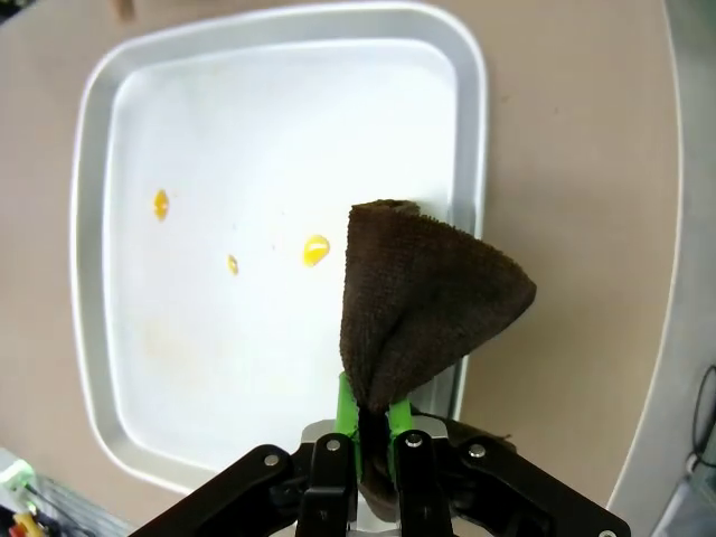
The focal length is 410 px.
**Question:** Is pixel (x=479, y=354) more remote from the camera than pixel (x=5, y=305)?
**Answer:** Nope

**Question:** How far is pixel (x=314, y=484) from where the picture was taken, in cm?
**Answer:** 8.9 centimeters

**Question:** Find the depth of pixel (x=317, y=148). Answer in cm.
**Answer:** 25.1 centimeters

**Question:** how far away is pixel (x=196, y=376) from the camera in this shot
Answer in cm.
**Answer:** 29.2 centimeters

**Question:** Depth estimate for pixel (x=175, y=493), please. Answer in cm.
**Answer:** 32.5 centimeters

